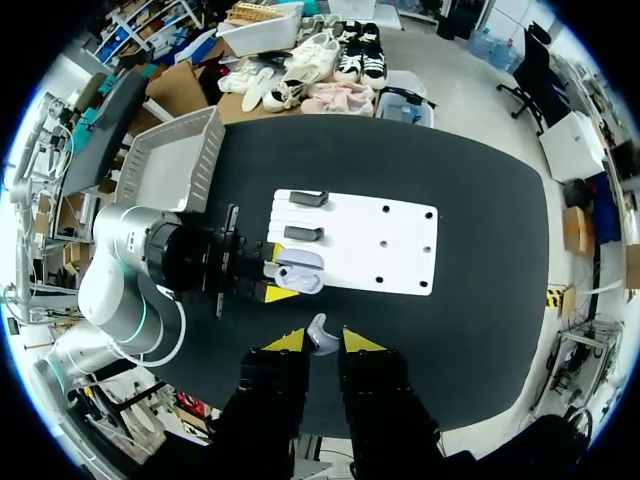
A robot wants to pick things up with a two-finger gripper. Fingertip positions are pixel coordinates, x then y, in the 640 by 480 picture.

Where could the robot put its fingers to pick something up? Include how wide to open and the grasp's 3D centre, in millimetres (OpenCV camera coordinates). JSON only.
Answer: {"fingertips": [[309, 212], [311, 189]], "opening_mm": 42, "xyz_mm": [-24, -86, 357]}

